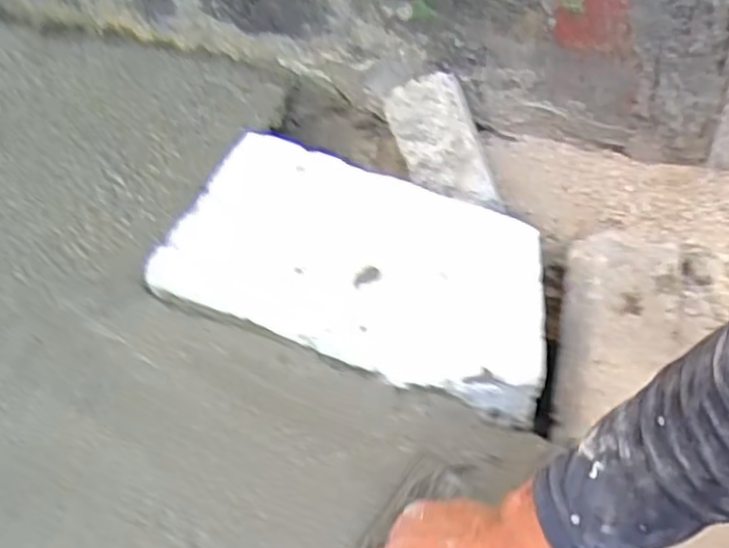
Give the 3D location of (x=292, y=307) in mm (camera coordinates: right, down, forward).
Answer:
(-62, 29, 633)

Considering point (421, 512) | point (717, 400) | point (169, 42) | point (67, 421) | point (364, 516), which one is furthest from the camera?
point (169, 42)

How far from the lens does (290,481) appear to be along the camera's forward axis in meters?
0.559

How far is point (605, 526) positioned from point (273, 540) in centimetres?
25.2

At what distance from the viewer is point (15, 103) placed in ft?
2.812

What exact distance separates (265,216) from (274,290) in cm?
8.4

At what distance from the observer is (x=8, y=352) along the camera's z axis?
65.8 cm

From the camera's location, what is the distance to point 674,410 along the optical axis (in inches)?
14.33

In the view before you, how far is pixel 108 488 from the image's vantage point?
563 mm

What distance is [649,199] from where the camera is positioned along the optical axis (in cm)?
75.4

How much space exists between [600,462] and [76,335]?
471 millimetres

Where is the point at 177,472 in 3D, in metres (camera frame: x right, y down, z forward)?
(-0.144, 0.153, 0.567)

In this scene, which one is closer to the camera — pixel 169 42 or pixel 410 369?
pixel 410 369

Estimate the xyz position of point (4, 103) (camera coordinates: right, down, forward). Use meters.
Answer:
(-0.420, -0.198, 0.855)

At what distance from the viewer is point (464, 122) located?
2.384ft

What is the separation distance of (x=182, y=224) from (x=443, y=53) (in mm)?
315

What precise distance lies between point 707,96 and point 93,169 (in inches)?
24.44

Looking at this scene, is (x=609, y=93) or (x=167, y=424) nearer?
(x=167, y=424)

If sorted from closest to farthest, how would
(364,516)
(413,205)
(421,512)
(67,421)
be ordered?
1. (421,512)
2. (364,516)
3. (67,421)
4. (413,205)

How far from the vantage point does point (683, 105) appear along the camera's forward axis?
69.9 centimetres

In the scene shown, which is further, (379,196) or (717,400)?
(379,196)

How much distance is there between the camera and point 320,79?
2.738 feet

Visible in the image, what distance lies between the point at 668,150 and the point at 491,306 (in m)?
0.279
